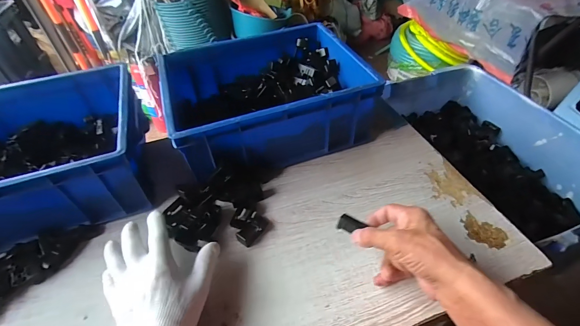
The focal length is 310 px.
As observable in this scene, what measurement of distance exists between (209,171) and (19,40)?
6.723 ft

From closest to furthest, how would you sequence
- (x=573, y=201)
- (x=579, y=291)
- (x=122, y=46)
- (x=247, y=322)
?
(x=247, y=322), (x=573, y=201), (x=579, y=291), (x=122, y=46)

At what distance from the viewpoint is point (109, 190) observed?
0.438 metres

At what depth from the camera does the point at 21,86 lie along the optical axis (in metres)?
0.528

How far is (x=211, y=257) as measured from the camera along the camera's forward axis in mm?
388

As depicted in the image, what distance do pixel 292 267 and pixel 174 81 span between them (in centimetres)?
42.6

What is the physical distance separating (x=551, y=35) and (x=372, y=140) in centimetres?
166.2

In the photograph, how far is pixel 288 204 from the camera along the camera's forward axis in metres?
0.487

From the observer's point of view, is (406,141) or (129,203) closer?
(129,203)

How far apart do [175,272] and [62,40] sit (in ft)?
5.910

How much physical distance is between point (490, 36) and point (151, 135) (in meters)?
1.217

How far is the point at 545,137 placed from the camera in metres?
0.701

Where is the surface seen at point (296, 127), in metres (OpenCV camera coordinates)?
(0.011, -0.056, 0.498)

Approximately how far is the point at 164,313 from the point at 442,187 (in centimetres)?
43.1

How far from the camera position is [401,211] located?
38.3 centimetres

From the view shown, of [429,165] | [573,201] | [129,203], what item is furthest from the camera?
[573,201]

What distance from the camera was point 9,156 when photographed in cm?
51.8

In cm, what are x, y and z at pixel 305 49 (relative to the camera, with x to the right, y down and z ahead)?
(3.4, -24.2, 65.7)

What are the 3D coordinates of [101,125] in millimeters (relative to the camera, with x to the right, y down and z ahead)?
(-354, -69, 579)

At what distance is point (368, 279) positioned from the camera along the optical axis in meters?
0.399

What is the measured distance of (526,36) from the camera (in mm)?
1029

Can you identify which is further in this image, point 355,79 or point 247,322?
point 355,79

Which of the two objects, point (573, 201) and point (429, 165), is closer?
point (429, 165)
